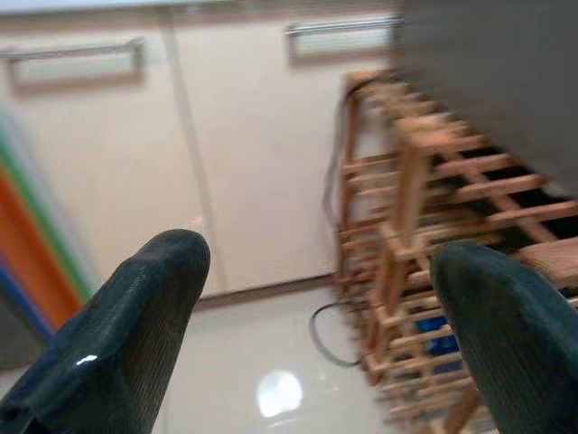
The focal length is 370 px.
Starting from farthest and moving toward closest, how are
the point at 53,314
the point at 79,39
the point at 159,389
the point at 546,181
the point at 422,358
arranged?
the point at 53,314 → the point at 422,358 → the point at 79,39 → the point at 546,181 → the point at 159,389

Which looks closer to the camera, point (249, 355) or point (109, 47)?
point (109, 47)

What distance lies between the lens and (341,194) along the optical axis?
0.831 metres

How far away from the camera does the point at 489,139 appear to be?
1.431 ft

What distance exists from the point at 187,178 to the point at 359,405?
616mm

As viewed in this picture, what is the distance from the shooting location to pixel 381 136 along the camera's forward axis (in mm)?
742

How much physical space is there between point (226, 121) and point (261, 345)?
0.544 metres

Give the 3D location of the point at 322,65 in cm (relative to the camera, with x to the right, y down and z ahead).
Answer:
(5.5, -26.8, 65.1)

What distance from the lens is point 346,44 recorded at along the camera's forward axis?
63.5cm

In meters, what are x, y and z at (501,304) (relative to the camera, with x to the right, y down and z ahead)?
(0.041, 0.017, 0.072)

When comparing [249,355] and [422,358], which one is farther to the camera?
[249,355]

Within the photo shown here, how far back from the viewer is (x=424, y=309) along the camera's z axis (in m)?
0.677

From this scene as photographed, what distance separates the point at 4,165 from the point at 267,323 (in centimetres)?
64.8

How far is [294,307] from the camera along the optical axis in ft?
3.229

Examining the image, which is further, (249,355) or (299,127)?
(249,355)

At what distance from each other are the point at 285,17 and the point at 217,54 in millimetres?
127

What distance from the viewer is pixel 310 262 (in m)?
0.976

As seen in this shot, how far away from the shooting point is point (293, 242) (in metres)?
0.916

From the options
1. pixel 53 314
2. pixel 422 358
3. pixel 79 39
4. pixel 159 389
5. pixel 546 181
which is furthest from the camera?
pixel 53 314

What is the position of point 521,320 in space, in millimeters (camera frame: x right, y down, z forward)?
(42, 19, 67)

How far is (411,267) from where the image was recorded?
1.973 feet

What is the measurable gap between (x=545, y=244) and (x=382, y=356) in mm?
565

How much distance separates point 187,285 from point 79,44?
62.2cm
